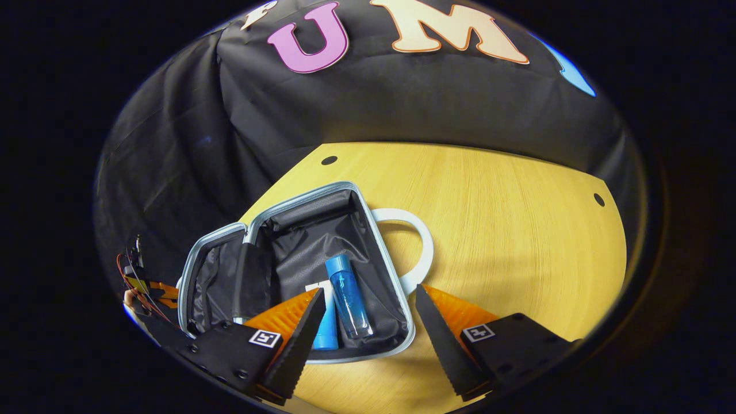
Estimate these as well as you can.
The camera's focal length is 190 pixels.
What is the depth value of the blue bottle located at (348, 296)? approx. 0.214 meters
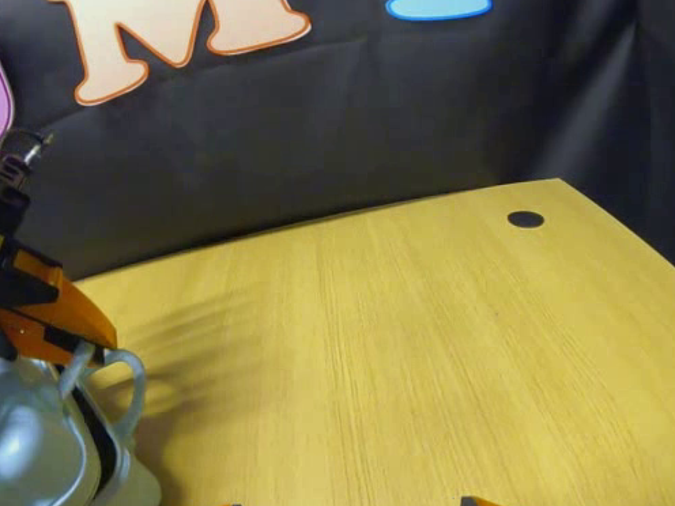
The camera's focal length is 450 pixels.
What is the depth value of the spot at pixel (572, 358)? approx. 0.368 meters
